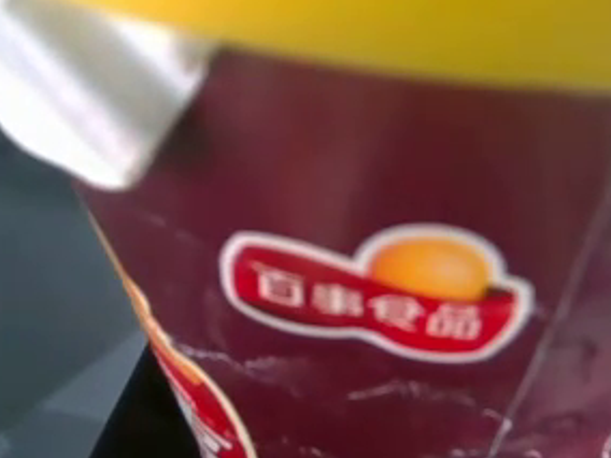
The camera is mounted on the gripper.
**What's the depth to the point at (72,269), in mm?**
391 mm.

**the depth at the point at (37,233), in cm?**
40.4 cm.

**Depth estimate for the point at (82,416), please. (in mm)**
339 mm.

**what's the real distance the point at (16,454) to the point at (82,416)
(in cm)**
3.3 cm.

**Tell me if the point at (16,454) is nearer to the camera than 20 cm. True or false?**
False.

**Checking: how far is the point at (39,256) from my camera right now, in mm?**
393 mm.

